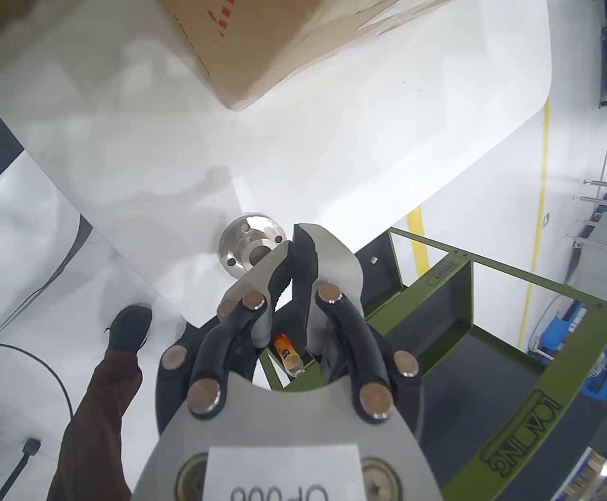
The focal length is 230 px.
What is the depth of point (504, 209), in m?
1.539
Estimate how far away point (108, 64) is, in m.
0.125
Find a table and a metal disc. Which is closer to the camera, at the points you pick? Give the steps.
Table: pixel (378, 119), depth ≈ 20.3 cm
Metal disc: pixel (240, 239), depth ≈ 17.8 cm
Depths: 17.8 < 20.3
Answer: metal disc
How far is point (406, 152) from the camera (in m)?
0.227
